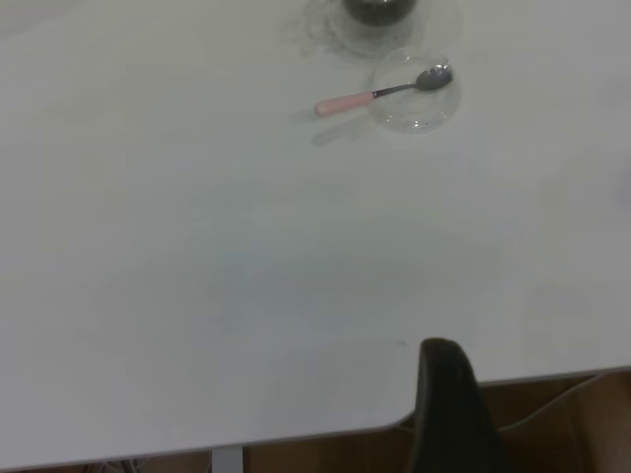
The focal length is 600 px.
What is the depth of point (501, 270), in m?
0.488
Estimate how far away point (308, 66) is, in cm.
58.8
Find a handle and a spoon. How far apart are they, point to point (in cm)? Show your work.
Handle: at (333, 105), depth: about 55.9 cm
Spoon: at (432, 79), depth: about 56.7 cm
Difference across the image: about 9.6 cm
Depth difference = 56.7 - 55.9 = 0.8 cm
Distance = sqrt(difference across the image^2 + depth difference^2) = sqrt(9.6^2 + 0.8^2) = 9.6 cm
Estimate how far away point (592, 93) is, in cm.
55.2
